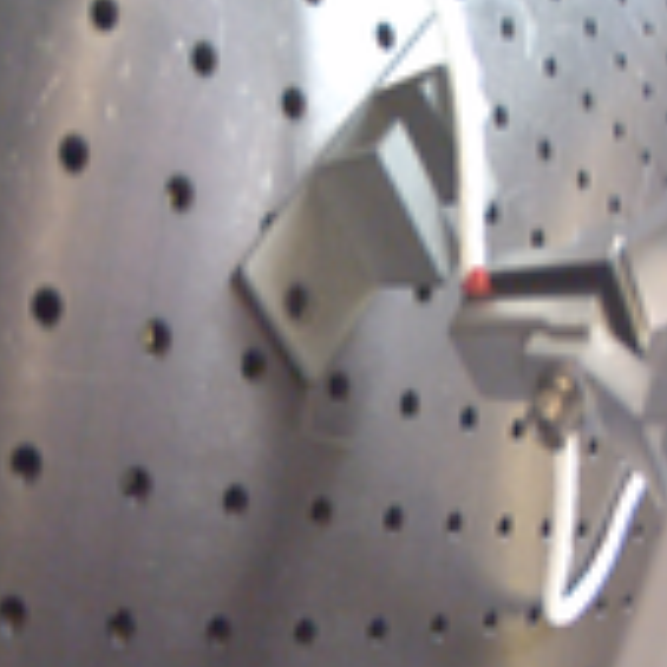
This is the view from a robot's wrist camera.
> Tell me how far into the scene point x=522, y=126 sits, measured from the camera. I need it in cm. Tell me briefly.
Roughly 19.5 centimetres.
> How far do you reckon point x=339, y=469 is from point x=386, y=115 in cm? Tell me briefly.
6.9 centimetres
> What's the distance to point x=327, y=227 from the camera position in cm? Tell me briefly.
Looks like 15.0 centimetres.
> Estimate depth: point x=162, y=605. I need it in cm. Tell me briefly.
Roughly 13.1 centimetres from the viewpoint.
> how far is point x=162, y=605 from point x=451, y=103 in real life
I need it in cm. Tell me briefly.
About 10.8 centimetres apart.
> Not the pixel distance, the real one: how far is point x=522, y=126 from point x=268, y=56 in cm? Tell me briefly.
Close to 9.5 centimetres.
> Give me the range from the camera to point x=451, y=103. I need it in cm. Answer in a sentence.
It's roughly 13.8 centimetres from the lens.
